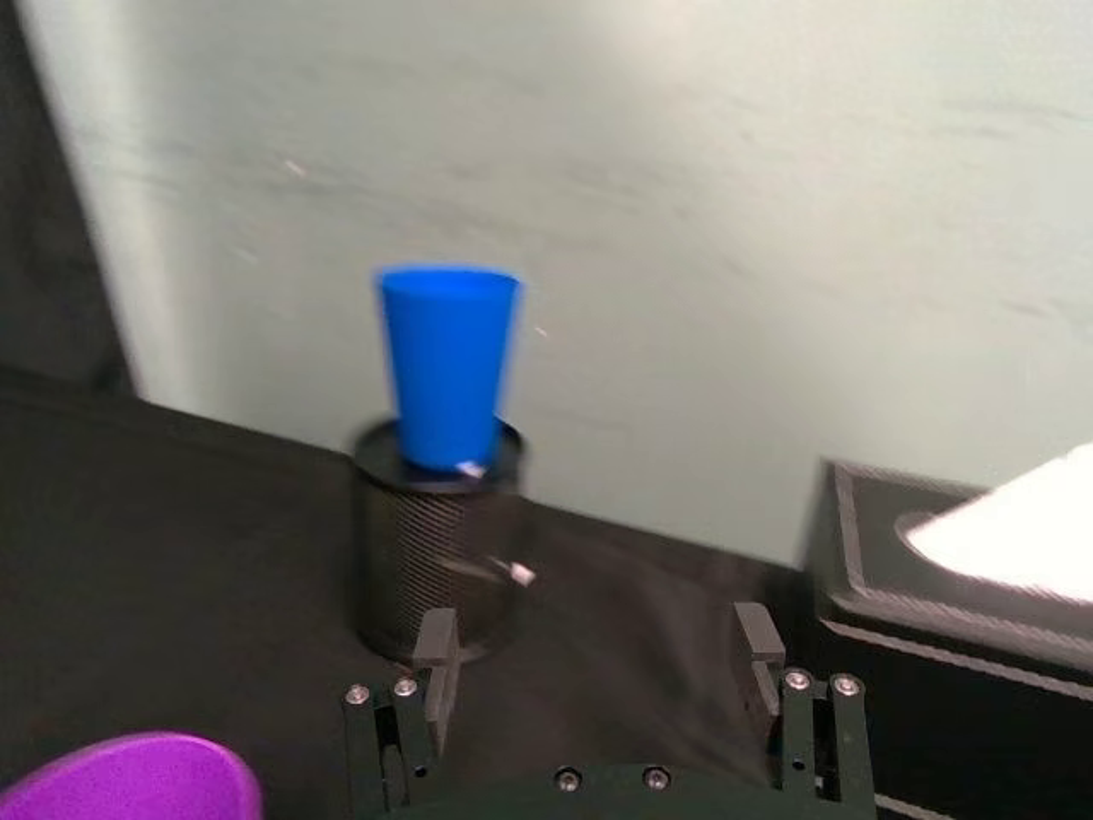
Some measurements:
How long is the blue cup at pixel column 450, row 311, measured along its longest visible side?
A: 20.9 cm B: 9.6 cm
=> B
Would the blue cup at pixel column 450, row 311 go between two walls 2.3 cm apart?
A: No B: Yes
=> A
